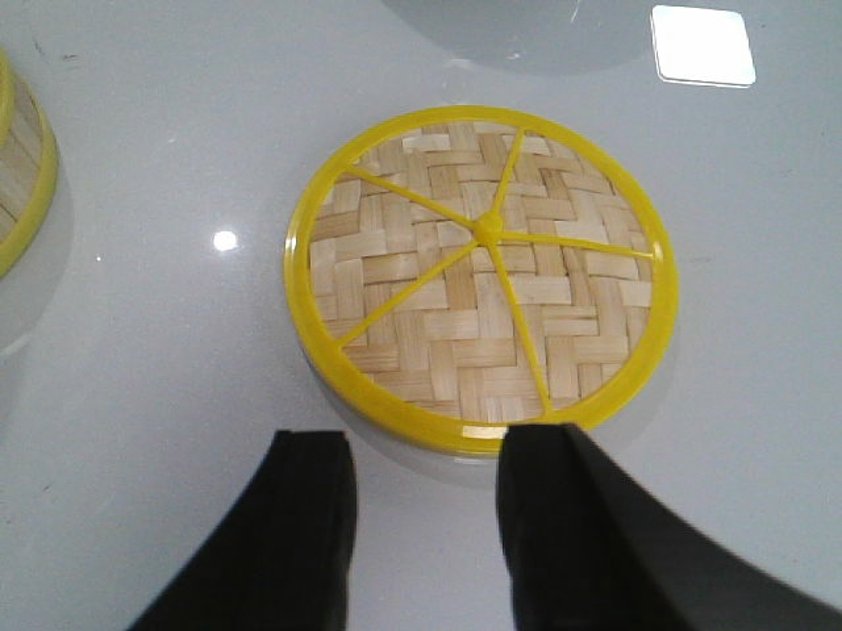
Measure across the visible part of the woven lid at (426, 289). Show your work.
Physical span ≈ 21.9 cm
Opposite edges: (297, 325), (661, 226)
Apparent span = √((661 − 297)² + (325 − 226)²) = 377 px
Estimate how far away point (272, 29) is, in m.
0.460
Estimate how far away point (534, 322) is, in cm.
33.7
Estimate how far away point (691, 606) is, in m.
0.065
